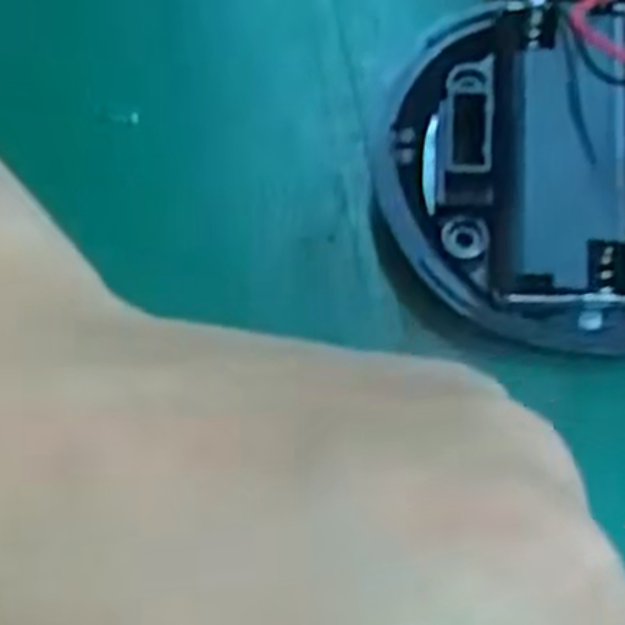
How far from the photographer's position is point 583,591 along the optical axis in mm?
92

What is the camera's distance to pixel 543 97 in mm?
166

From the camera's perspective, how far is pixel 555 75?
0.166 m

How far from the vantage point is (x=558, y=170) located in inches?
6.45

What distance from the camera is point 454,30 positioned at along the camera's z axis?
0.173 meters

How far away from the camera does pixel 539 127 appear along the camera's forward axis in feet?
0.541

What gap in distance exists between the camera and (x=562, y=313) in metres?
0.156
